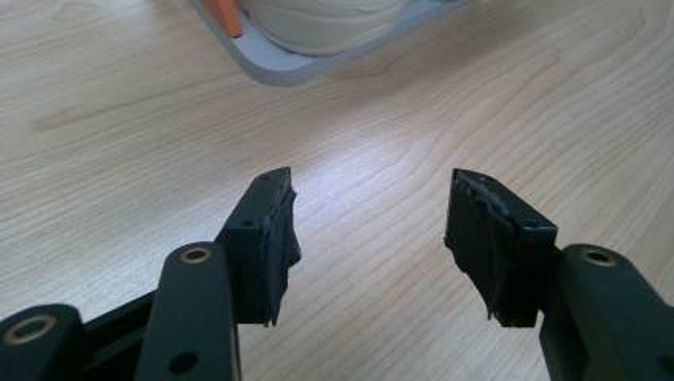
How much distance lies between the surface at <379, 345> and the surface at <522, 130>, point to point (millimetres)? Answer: 158 millimetres.
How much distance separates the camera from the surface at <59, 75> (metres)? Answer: 0.159 metres.
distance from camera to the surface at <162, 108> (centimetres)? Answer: 16.5 centimetres.
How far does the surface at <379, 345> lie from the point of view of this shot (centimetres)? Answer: 14.6 centimetres.
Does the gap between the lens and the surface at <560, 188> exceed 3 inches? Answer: Yes.
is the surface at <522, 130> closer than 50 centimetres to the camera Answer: Yes.
